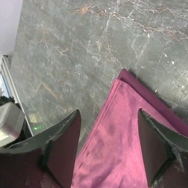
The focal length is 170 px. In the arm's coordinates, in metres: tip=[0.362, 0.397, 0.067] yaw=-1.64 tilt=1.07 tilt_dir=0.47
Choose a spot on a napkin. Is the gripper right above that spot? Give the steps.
Napkin: pixel (114, 145)
Spot straight below the gripper: (143, 108)
Gap right in the image: about -0.043 m
Gap up in the image: about -0.051 m
Image right, in the arm's axes = (cos(yaw), sin(yaw)) = (cos(-1.64), sin(-1.64)) = (-0.069, -0.998)
Image up, in the arm's axes = (-sin(yaw), cos(yaw)) = (0.998, -0.069)
Move = gap right * image right + gap up * image up = -0.043 * (-0.069, -0.998) + (-0.051) * (0.998, -0.069) = (-0.048, 0.046) m
Goal = tip + move = (0.362, 0.397) + (-0.048, 0.046) = (0.314, 0.443) m
Distance to move = sqrt((-0.048)^2 + 0.046^2) = 0.066 m
Lined up (within 0.02 m)? 0.066 >= 0.02, so no
